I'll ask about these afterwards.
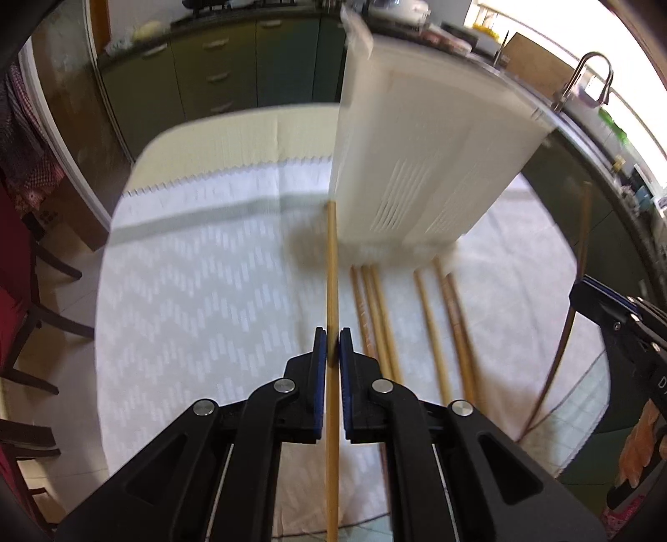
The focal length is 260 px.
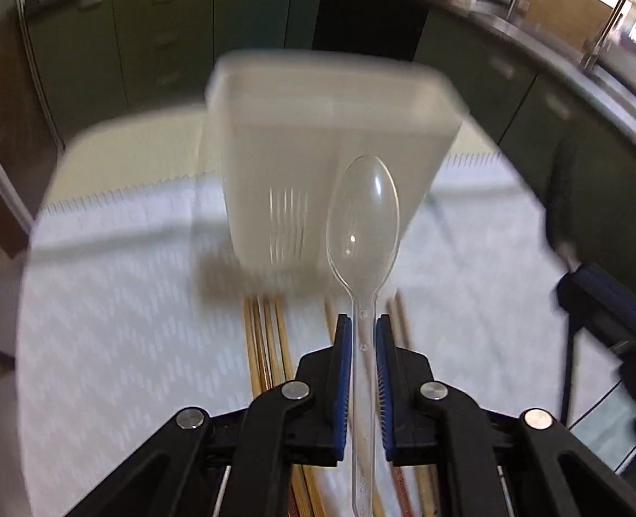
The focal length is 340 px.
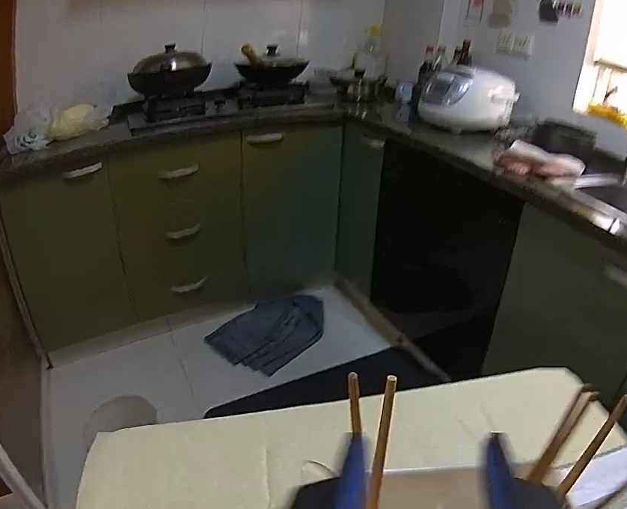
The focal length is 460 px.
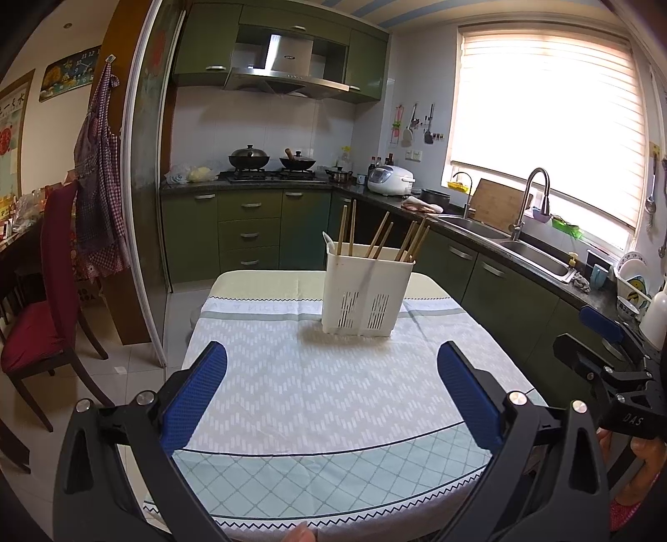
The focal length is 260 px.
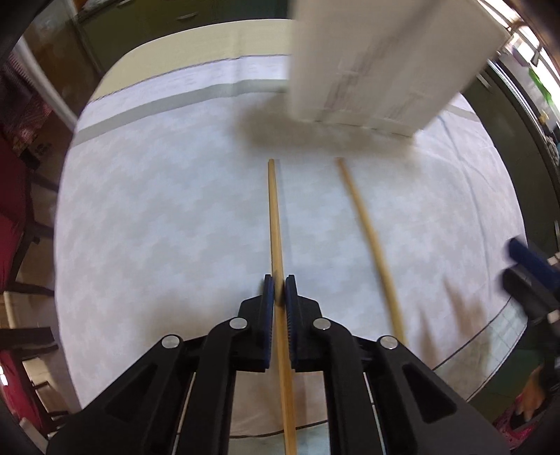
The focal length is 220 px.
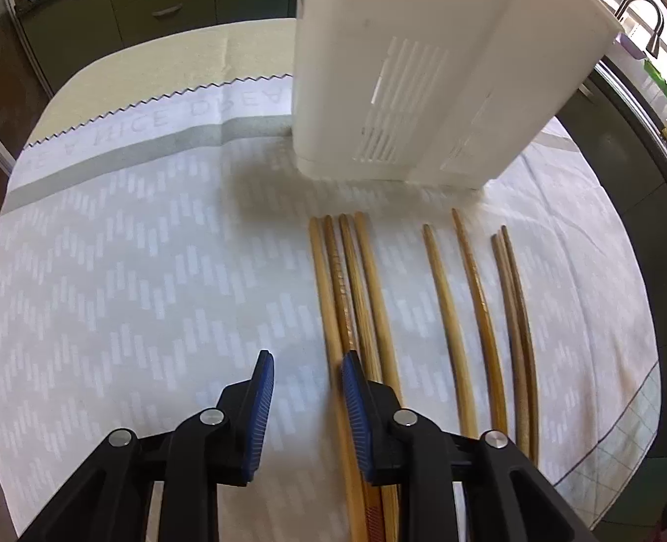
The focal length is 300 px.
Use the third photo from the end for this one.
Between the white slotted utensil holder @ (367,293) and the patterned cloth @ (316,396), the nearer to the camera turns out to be the patterned cloth.
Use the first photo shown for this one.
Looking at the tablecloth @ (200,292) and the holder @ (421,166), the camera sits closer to the holder.
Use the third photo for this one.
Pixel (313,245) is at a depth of 1922 mm.
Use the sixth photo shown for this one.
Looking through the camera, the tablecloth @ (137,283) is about 132 mm away.
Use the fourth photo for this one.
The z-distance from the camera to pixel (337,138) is 2308 mm.
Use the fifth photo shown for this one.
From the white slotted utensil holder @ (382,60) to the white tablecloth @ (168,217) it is 176 mm.
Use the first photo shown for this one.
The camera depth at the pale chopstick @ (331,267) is 153 mm.
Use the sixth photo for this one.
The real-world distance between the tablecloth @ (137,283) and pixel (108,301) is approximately 20 mm.
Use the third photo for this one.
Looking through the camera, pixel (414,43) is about 1939 mm away.
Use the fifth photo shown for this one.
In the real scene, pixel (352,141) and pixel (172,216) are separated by 151 mm, point to point.
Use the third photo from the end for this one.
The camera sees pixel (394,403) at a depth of 334 mm.
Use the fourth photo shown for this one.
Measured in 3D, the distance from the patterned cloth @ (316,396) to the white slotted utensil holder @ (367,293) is 185 mm.
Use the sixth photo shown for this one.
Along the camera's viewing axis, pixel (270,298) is 141 mm out.
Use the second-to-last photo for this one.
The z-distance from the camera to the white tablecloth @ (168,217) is 135 mm.
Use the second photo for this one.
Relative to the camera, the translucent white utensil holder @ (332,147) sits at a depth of 174 mm.
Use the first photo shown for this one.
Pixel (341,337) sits 113 mm from the camera.
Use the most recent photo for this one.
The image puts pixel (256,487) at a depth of 108 mm.
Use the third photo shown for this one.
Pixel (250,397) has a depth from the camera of 1483 mm.
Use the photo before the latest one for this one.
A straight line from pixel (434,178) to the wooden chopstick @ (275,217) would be 159 mm long.
